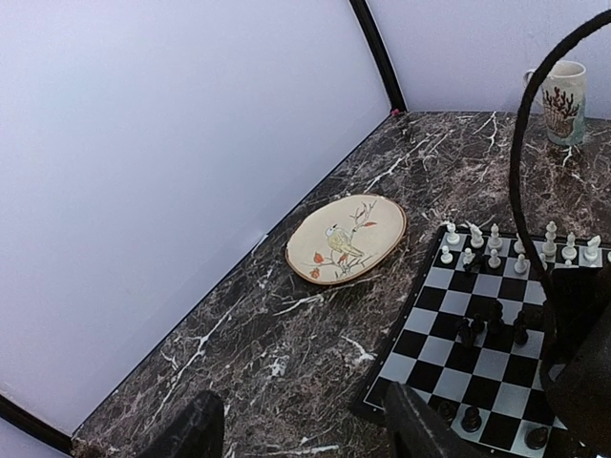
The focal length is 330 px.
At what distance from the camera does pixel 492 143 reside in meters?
0.553

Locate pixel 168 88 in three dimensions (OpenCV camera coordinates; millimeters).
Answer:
(-225, -247, 505)

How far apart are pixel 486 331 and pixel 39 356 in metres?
0.675

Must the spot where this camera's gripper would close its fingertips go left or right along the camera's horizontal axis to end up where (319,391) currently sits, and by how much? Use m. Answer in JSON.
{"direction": "right", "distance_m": 0.023}

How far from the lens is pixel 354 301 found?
0.437m

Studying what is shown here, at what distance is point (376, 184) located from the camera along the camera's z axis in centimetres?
62.4

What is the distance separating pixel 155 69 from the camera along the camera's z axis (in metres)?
0.481

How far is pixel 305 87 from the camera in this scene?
0.691 meters

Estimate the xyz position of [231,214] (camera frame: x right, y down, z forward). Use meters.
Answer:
(-0.130, -0.032, 0.635)

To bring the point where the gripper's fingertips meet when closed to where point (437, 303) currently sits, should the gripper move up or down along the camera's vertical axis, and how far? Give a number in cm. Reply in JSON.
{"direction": "down", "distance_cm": 3.2}

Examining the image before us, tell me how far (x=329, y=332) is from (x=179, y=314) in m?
0.326

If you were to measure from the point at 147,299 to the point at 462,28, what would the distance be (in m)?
0.904

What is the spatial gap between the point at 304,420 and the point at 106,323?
0.393 meters

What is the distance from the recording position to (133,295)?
1.741 feet

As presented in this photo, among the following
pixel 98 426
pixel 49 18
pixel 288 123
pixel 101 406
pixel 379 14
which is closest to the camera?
pixel 49 18

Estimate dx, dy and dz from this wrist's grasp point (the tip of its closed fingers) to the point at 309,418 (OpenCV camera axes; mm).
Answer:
(11, 160, 239)

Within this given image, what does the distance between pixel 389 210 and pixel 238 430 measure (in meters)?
0.394

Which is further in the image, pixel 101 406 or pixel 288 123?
pixel 288 123

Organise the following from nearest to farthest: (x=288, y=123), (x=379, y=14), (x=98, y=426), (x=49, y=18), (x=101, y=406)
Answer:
(x=49, y=18) → (x=98, y=426) → (x=101, y=406) → (x=288, y=123) → (x=379, y=14)

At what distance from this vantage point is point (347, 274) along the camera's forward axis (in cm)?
46.3

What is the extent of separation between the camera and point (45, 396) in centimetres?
43.0

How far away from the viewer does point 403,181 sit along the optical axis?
23.40 inches

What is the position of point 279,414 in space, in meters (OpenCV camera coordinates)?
(-0.022, 0.221, 0.351)

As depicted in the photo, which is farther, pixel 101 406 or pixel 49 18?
pixel 101 406

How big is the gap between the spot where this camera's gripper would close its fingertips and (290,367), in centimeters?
33.0

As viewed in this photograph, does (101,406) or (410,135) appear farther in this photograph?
(410,135)

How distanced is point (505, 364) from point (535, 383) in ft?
0.123
